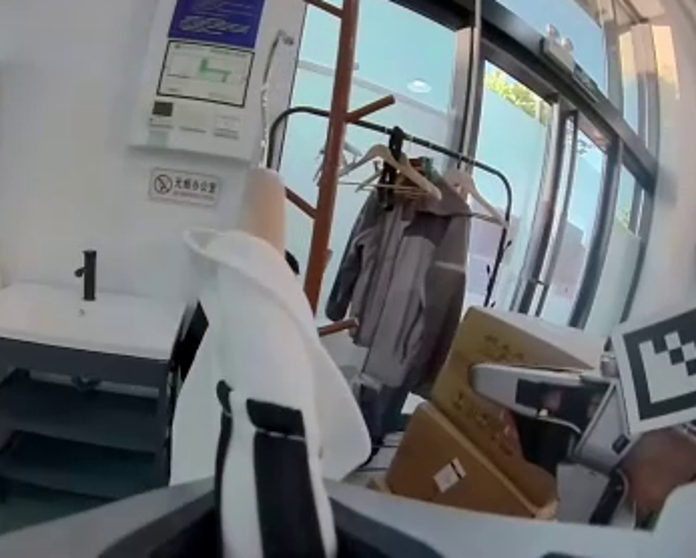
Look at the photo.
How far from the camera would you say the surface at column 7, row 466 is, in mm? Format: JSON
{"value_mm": 474}
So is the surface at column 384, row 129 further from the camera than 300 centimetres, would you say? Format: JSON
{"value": false}
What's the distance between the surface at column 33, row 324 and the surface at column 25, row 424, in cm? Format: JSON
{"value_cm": 34.9}
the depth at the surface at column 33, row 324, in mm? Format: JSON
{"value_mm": 512}
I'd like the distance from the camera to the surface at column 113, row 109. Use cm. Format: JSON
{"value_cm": 77.7}
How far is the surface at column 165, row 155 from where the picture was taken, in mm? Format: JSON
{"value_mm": 886}
